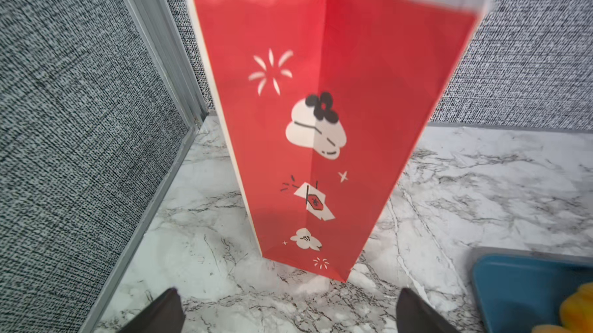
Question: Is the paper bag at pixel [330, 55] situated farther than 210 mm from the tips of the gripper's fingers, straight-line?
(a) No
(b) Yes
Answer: (a) No

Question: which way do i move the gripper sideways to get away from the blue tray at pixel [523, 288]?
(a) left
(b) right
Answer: (a) left

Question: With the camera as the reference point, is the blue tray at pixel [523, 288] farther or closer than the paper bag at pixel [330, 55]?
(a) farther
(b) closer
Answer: (a) farther

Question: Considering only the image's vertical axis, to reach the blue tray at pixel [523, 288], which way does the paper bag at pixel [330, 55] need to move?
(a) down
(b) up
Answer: (a) down

